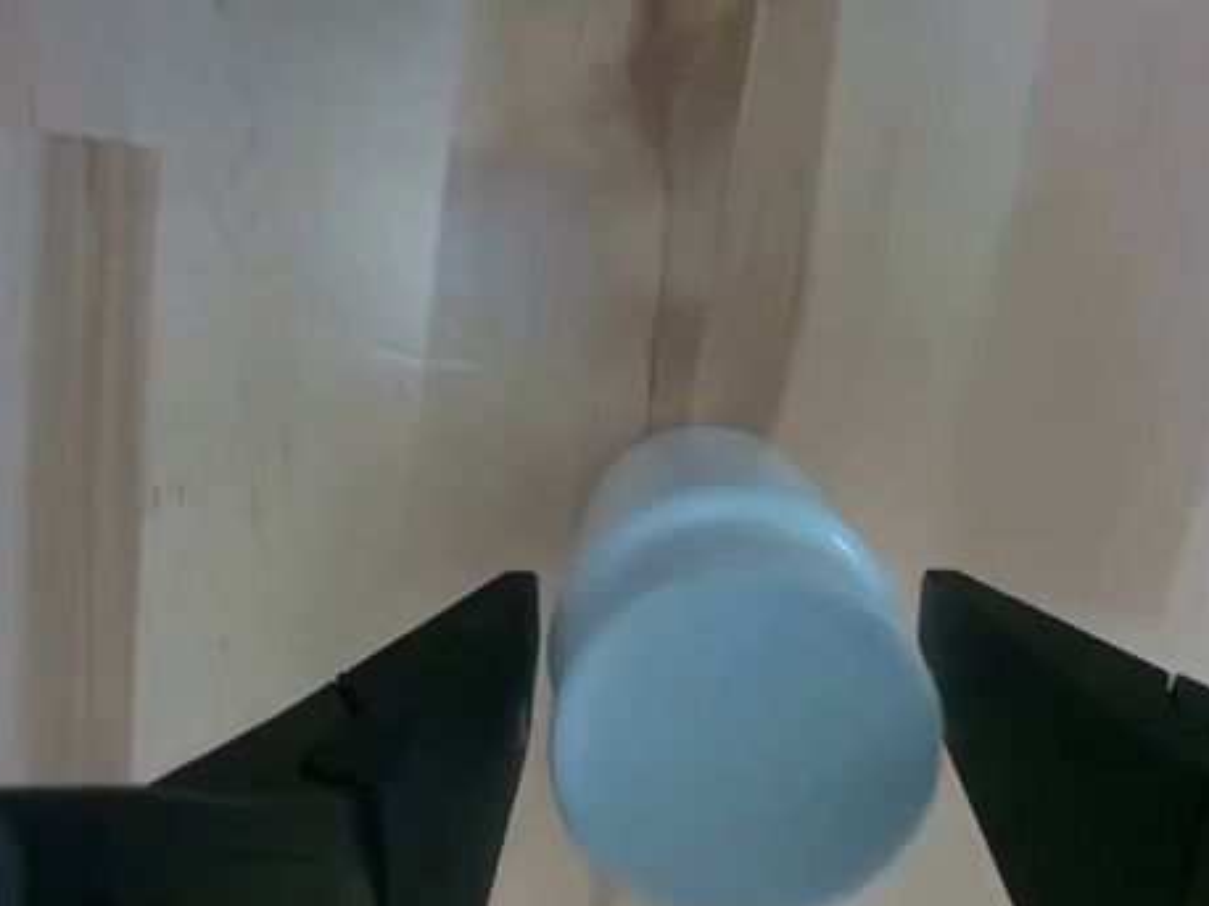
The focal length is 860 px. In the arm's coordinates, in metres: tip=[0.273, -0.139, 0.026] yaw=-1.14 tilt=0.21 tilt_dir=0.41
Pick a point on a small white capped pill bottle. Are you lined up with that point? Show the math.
Small white capped pill bottle: pixel (740, 674)
Where the gripper would land: (751, 616)
Error right in the image ≈ -0.004 m
Error up in the image ≈ 0.005 m (as if seen from straight overhead; perspective puts the point's pixel below the landing spot)
Image right, in the arm's axes = (cos(yaw), sin(yaw)) = (cos(-1.14), sin(-1.14)) = (0.418, -0.909)
Image up, in the arm's axes = (-sin(yaw), cos(yaw)) = (0.909, 0.418)
Move = error right · image right + error up · image up = -0.004 · (0.418, -0.909) + 0.005 · (0.909, 0.418) = (0.003, 0.006) m
Goal = tip + move = (0.273, -0.139) + (0.003, 0.006) = (0.276, -0.133) m
Length of the move = √(0.003² + 0.006²) = 0.007 m
Lined up (within 0.02 m)? 0.007 < 0.02, so yes
